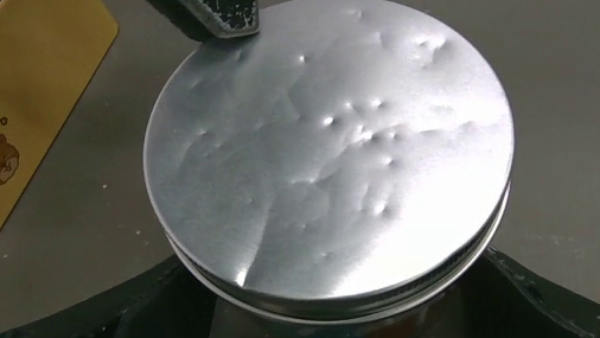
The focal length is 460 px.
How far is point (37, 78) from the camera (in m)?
0.193
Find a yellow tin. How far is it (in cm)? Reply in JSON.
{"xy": [10, 142], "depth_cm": 18.5}
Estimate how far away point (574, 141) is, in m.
0.166
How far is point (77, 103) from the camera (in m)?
0.215
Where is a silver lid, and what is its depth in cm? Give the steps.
Location: (330, 142)
Endpoints: (184, 60), (477, 259)
Apparent span = sqrt((477 - 184)^2 + (259 - 60)^2) = 354 px
Physical span: about 8.1 cm
Depth = focal length * physical span / apparent span = 460 * 8.1 / 354 = 10.5 cm
